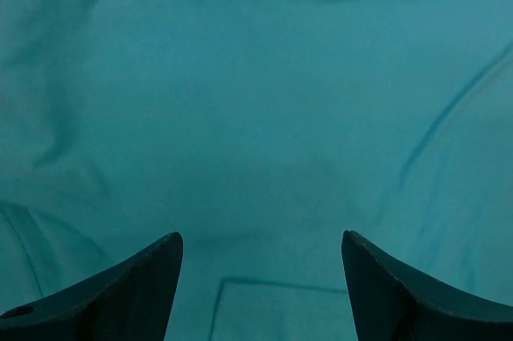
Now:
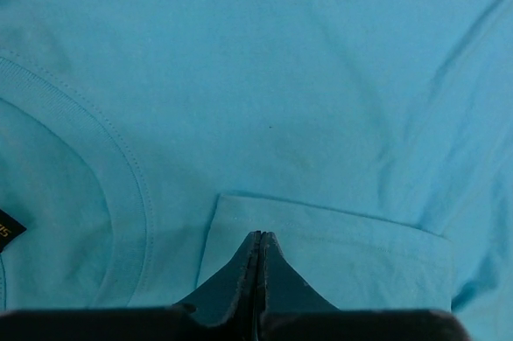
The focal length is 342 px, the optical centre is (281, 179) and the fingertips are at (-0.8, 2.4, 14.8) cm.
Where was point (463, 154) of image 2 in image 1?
[431, 233]
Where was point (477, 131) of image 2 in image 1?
[442, 213]
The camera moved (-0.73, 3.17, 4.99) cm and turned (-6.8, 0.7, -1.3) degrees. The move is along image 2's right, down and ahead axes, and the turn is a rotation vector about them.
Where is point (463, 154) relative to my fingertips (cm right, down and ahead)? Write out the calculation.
Same point in image 1: (431, 233)
Lens distortion: small
Corrected for the turn = (431, 233) rotated by (6.8, -0.7, 1.3) degrees = (423, 195)
Parallax in y = 195 − 154 = 41 px
Pixels from centre = 195 − 179 = 16 px
Depth = (focal length × move down − pixels from centre × move ahead) ÷ parallax = (342 × 3.17 − 16 × 4.99) ÷ 41 = (1084.14 − 79.84) ÷ 41 = 1004.3 ÷ 41 = 24.5 cm
Right of the camera = (x − centre x) × depth ÷ focal length = (463 − 281) × 24.5 ÷ 342 = 13.0 cm
Down from the camera = (y − centre y) × depth ÷ focal length = (154 − 179) × 24.5 ÷ 342 = -1.8 cm
From the fingertips = (right, down, depth) − fingertips = (13.0, -1.8, 24.5) − (-0.8, 2.4, 14.8) = (13.8, -4.2, 9.7) cm
If I closed now, would that point be between the fingertips? no
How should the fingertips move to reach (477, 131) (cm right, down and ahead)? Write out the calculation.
Same point in image 1: (442, 213)
Lens distortion: small
Corrected for the turn = (442, 213) rotated by (6.8, -0.7, 1.3) degrees = (436, 176)
Parallax in y = 176 − 131 = 45 px
Pixels from centre = 176 − 179 = -3 px
Depth = (focal length × move down − pixels from centre × move ahead) ÷ parallax = (342 × 3.17 − (-3) × 4.99) ÷ 45 = (1084.14 − (-14.97)) ÷ 45 = 1099.11 ÷ 45 = 24.4 cm
Right of the camera = (x − centre x) × depth ÷ focal length = (477 − 281) × 24.4 ÷ 342 = 14.0 cm
Down from the camera = (y − centre y) × depth ÷ focal length = (131 − 179) × 24.4 ÷ 342 = -3.4 cm
From the fingertips = (right, down, depth) − fingertips = (14.0, -3.4, 24.4) − (-0.8, 2.4, 14.8) = (14.8, -5.8, 9.6) cm
If I closed now, would that point be between the fingertips? no
